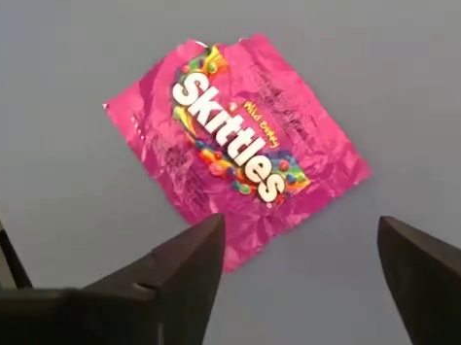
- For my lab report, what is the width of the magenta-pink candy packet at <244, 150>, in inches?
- I'd estimate 2.9 in.
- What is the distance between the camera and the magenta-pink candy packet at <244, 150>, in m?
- It's about 0.131 m away.
